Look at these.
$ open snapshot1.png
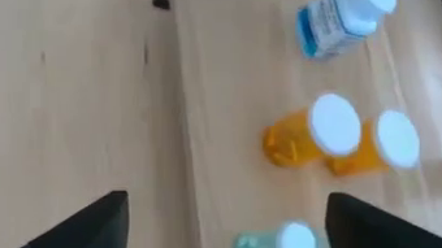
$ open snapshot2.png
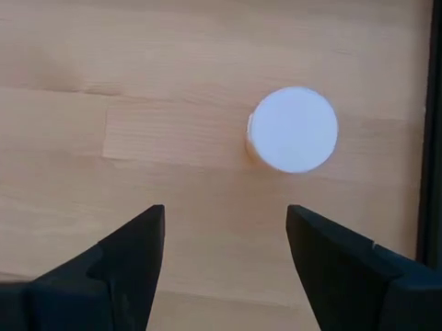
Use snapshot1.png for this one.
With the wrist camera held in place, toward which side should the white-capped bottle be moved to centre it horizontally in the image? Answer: Left.
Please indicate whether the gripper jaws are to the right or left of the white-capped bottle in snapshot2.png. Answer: Left.
